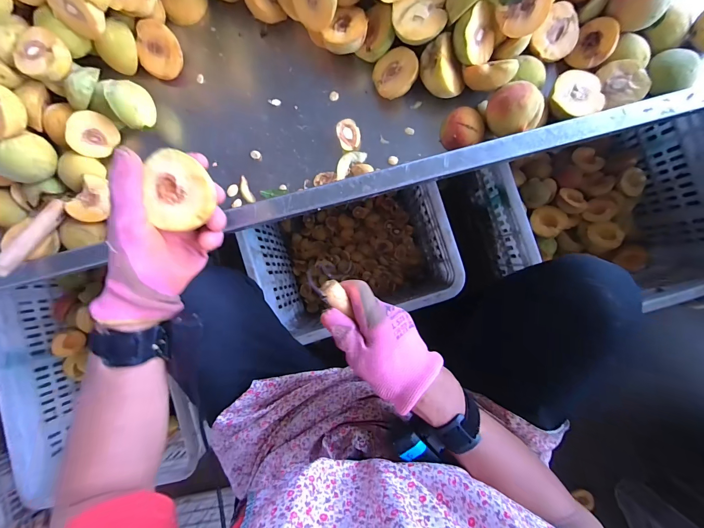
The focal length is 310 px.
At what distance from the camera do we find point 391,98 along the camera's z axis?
40.8 centimetres

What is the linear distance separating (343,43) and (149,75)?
0.29m

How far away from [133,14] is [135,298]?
369 millimetres

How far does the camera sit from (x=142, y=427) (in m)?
0.32

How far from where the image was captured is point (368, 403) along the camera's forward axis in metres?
0.40

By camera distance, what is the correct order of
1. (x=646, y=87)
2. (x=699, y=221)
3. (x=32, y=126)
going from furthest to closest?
1. (x=699, y=221)
2. (x=32, y=126)
3. (x=646, y=87)

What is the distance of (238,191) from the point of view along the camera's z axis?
0.44 meters

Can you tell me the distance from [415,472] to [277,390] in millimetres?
215

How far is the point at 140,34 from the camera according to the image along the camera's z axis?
0.41 meters

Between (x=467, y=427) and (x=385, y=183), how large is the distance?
27.8 centimetres

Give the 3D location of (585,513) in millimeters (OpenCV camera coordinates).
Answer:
(236, 252, 318)

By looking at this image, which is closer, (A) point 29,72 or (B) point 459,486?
(B) point 459,486

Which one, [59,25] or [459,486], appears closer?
[459,486]

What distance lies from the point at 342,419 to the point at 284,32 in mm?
527

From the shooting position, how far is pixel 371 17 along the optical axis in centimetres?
39.8

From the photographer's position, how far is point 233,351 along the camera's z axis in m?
0.41

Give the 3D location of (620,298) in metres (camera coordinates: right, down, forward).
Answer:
(0.280, 0.036, 0.328)

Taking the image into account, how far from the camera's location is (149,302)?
0.29 m

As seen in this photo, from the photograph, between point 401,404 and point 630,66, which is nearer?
point 401,404

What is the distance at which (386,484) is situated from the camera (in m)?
0.27

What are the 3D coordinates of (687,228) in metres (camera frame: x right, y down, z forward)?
(0.652, -0.068, 0.611)

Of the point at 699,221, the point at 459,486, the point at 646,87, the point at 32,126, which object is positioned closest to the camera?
the point at 459,486

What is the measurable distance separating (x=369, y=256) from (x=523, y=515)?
1.821ft
